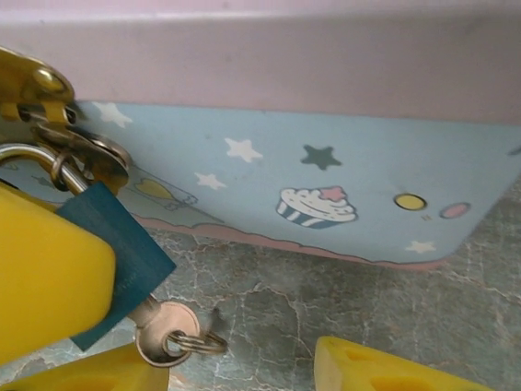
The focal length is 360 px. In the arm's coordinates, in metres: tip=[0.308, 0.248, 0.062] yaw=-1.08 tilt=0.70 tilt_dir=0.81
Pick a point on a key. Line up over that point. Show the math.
Key: at (164, 337)
Where the gripper would land: (273, 335)
Offset right in the image ≈ -0.012 m
Offset up in the image ≈ 0.007 m
Image right, in the arm's axes = (cos(yaw), sin(yaw)) = (cos(-1.08), sin(-1.08)) = (0.471, -0.882)
Image up, in the arm's axes = (-sin(yaw), cos(yaw)) = (0.882, 0.471)
Move = offset right · image right + offset up · image up = -0.012 · (0.471, -0.882) + 0.007 · (0.882, 0.471) = (0.001, 0.014) m
New position = tip + move = (0.308, 0.248) + (0.001, 0.014) = (0.309, 0.262) m
Distance to move = √(0.001² + 0.014²) = 0.014 m
Lined up before moving (within 0.02 m)? 0.014 < 0.02, so yes
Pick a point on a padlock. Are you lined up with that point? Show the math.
Padlock: at (132, 263)
Where the gripper would land: (273, 335)
Offset right in the image ≈ -0.015 m
Offset up in the image ≈ 0.021 m
Image right, in the arm's axes = (cos(yaw), sin(yaw)) = (cos(-1.08), sin(-1.08)) = (0.471, -0.882)
Image up, in the arm's axes = (-sin(yaw), cos(yaw)) = (0.882, 0.471)
Move = offset right · image right + offset up · image up = -0.015 · (0.471, -0.882) + 0.021 · (0.882, 0.471) = (0.011, 0.023) m
New position = tip + move = (0.308, 0.248) + (0.011, 0.023) = (0.319, 0.271) m
Distance to move = √(0.011² + 0.023²) = 0.025 m
Lined up (within 0.02 m)? 0.025 ≥ 0.02, so no
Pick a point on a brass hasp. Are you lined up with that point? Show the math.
Brass hasp: at (12, 78)
Where the gripper would land: (273, 335)
Offset right in the image ≈ -0.028 m
Offset up in the image ≈ 0.052 m
Image right, in the arm's axes = (cos(yaw), sin(yaw)) = (cos(-1.08), sin(-1.08)) = (0.471, -0.882)
Image up, in the arm's axes = (-sin(yaw), cos(yaw)) = (0.882, 0.471)
Move = offset right · image right + offset up · image up = -0.028 · (0.471, -0.882) + 0.052 · (0.882, 0.471) = (0.033, 0.049) m
New position = tip + move = (0.308, 0.248) + (0.033, 0.049) = (0.341, 0.297) m
Distance to move = √(0.033² + 0.049²) = 0.059 m
Lined up (within 0.02 m)? 0.059 ≥ 0.02, so no
